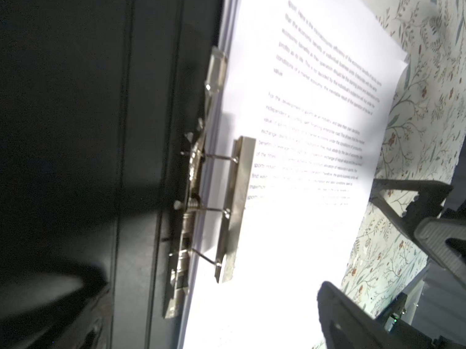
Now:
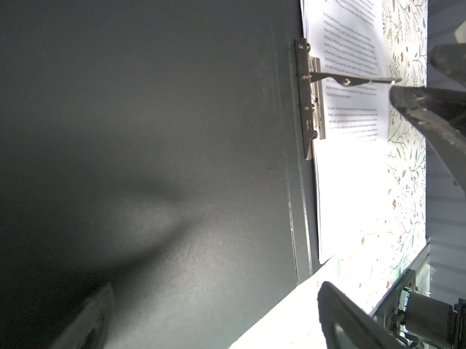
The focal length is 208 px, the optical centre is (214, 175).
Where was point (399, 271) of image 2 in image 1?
[391, 298]
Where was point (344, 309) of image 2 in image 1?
on the gripper
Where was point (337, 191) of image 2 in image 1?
[345, 262]
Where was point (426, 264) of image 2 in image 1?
[421, 281]
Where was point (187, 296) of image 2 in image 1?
out of view
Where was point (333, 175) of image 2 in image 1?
[343, 250]
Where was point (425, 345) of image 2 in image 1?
out of view
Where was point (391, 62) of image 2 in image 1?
[436, 105]
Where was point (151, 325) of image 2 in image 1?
out of view
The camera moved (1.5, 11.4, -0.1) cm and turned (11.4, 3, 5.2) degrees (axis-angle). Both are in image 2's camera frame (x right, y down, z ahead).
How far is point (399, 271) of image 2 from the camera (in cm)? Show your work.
In image 1: (391, 298)
Lens distortion: small, but non-square pixels can throw off triangulation
Depth by eye ≈ 39.3 cm
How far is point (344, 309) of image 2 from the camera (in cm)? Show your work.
In image 1: it moves with the camera, so can't triangulate
Depth by eye ≈ 7.6 cm
